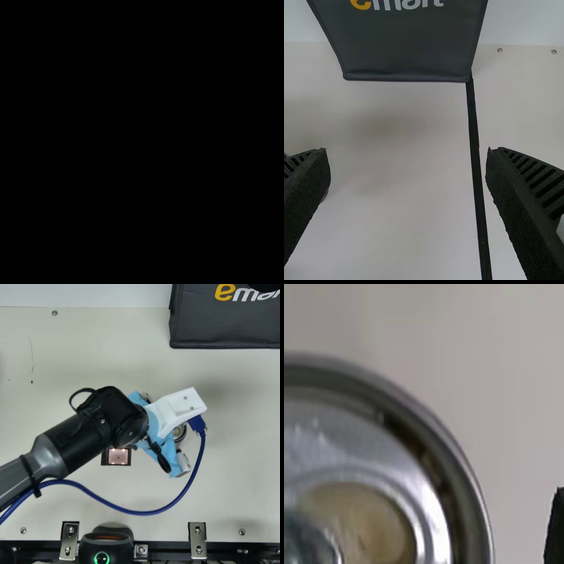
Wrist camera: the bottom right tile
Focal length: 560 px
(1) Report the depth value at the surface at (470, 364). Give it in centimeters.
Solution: 22.7 centimeters
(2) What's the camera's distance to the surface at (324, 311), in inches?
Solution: 8.6 inches
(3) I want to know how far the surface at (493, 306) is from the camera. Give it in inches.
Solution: 9.0 inches
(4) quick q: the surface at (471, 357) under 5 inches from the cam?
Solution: no
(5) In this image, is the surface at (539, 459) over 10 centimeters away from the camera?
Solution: yes
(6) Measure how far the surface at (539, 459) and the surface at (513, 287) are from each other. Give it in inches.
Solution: 2.8 inches
